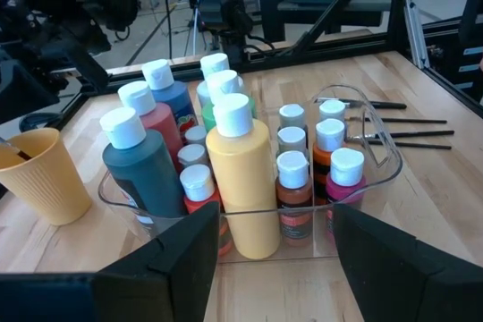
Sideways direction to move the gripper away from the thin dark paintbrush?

right

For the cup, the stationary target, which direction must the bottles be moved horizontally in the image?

left

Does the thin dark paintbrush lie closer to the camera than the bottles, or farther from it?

farther

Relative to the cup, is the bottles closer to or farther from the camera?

closer

